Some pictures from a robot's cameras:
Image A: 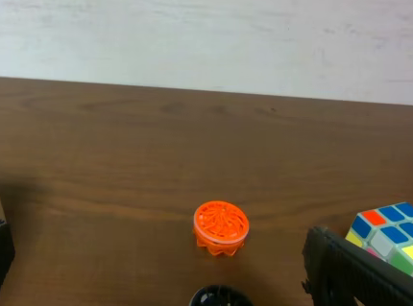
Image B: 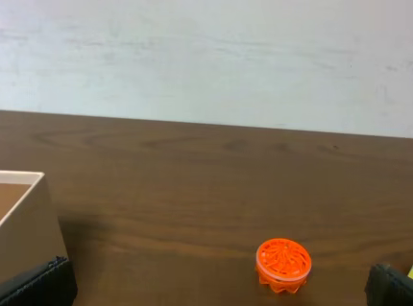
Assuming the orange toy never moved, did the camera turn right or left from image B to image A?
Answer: right
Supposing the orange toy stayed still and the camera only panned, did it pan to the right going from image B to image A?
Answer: yes
